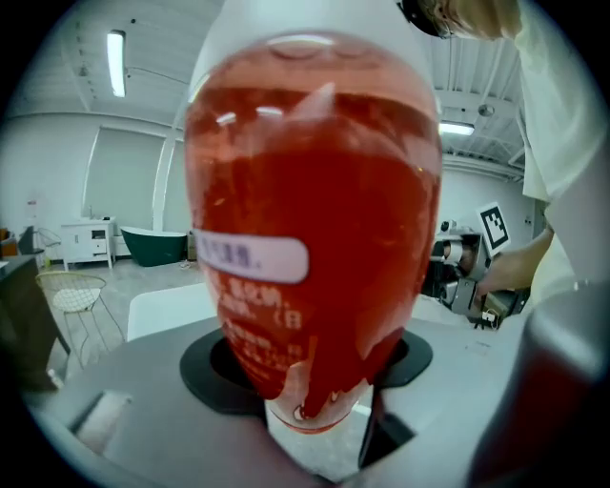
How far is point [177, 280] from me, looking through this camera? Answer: Somewhere near 1.63 m.
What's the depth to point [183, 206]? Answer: Maybe 2.52 m.
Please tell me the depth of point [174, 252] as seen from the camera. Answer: Depth: 2.10 m.
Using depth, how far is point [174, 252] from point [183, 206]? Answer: My estimate is 1.08 m.
